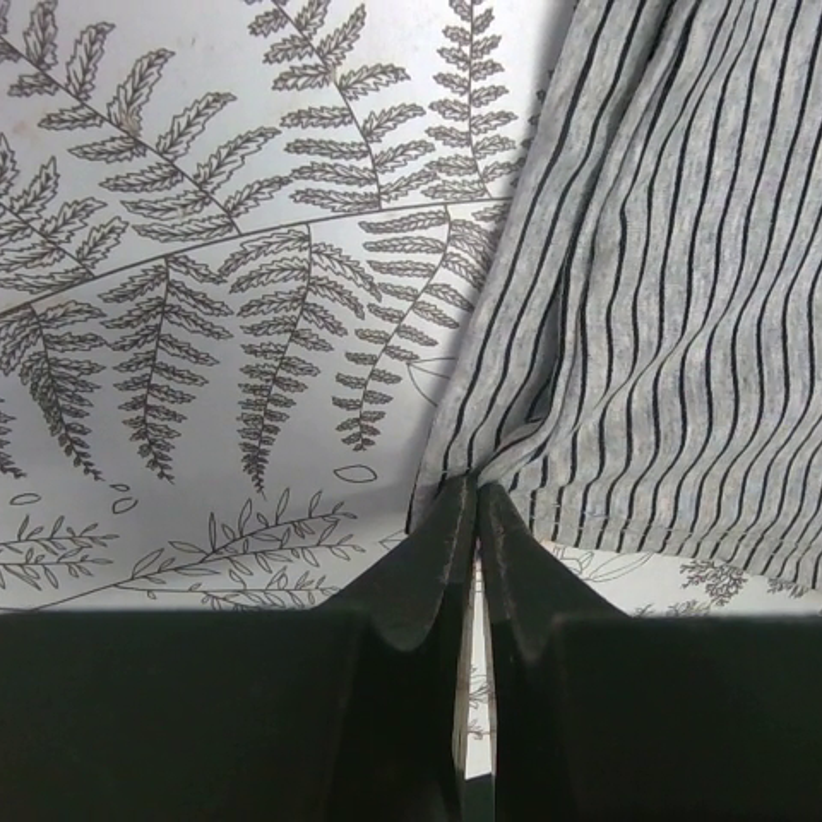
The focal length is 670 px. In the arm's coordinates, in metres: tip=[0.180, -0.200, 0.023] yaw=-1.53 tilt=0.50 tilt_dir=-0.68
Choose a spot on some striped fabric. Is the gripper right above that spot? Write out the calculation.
Striped fabric: pixel (754, 350)
Going straight down, the gripper lands at: (466, 480)
Offset right in the image ≈ 0.069 m
Offset up in the image ≈ 0.026 m
Image right, in the arm's axes = (cos(yaw), sin(yaw)) = (cos(-1.53), sin(-1.53)) = (0.041, -0.999)
Image up, in the arm's axes = (-sin(yaw), cos(yaw)) = (0.999, 0.041)
Move = offset right × image right + offset up × image up = 0.069 × (0.041, -0.999) + 0.026 × (0.999, 0.041) = (0.029, -0.068) m
Target = tip + move = (0.180, -0.200) + (0.029, -0.068) = (0.209, -0.268) m
Length of the move = √(0.029² + (-0.068)²) = 0.074 m
Lined up (within 0.02 m)? 0.074 ≥ 0.02, so no
